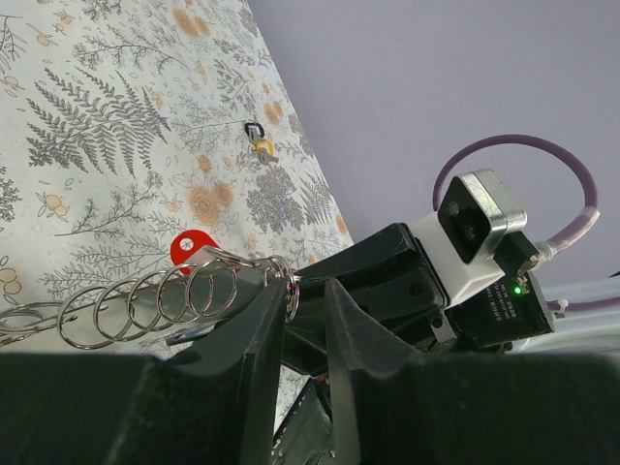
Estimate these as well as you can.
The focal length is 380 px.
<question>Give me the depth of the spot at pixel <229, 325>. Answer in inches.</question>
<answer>3.8 in</answer>
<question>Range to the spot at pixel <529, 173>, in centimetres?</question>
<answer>66.6 cm</answer>
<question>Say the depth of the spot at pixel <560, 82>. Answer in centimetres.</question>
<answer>61.5 cm</answer>
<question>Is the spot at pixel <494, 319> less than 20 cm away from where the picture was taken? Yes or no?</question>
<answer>no</answer>
